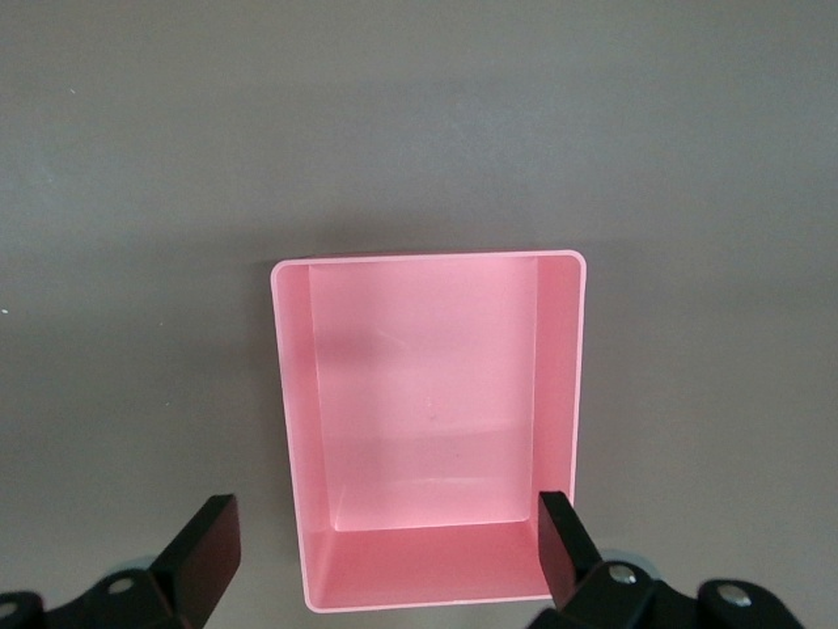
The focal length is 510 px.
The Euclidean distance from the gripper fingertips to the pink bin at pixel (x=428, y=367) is 34 cm.
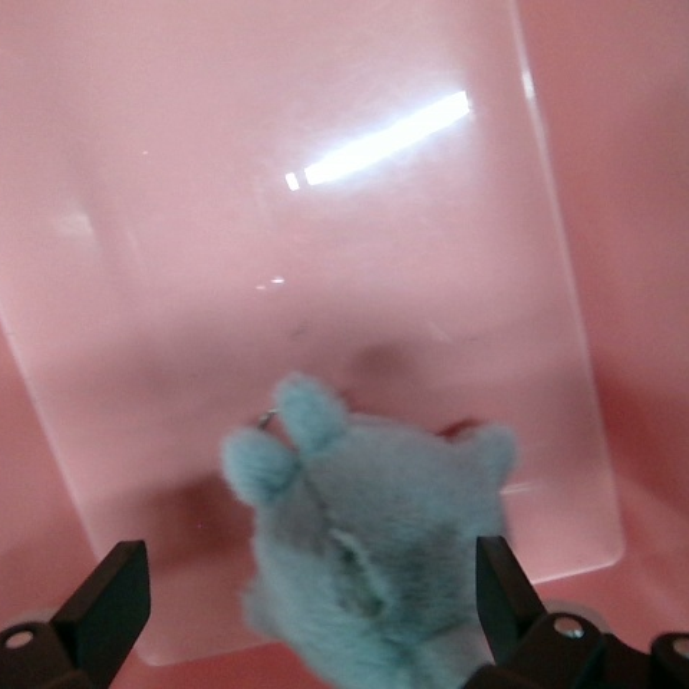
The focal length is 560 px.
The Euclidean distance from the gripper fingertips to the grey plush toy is 2 cm.
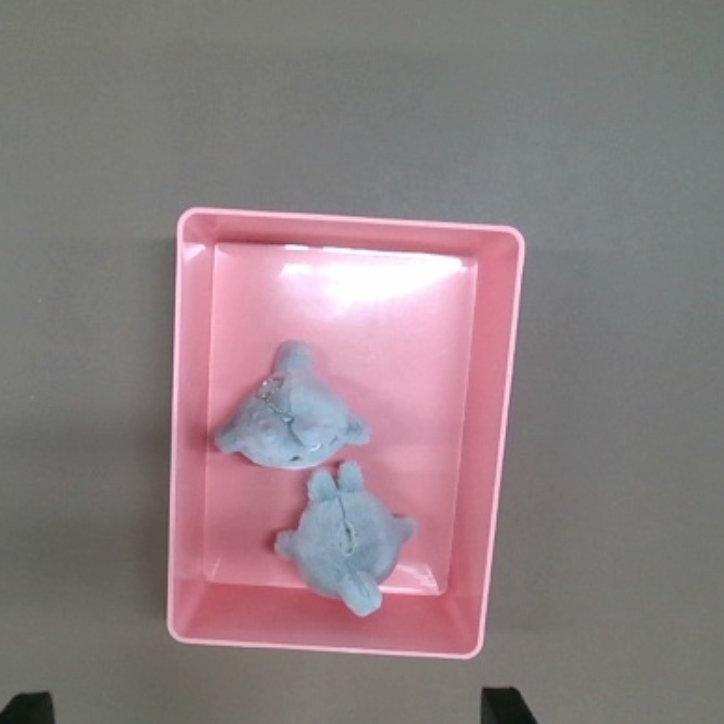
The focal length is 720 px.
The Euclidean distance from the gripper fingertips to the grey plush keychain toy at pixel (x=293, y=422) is 39 cm.
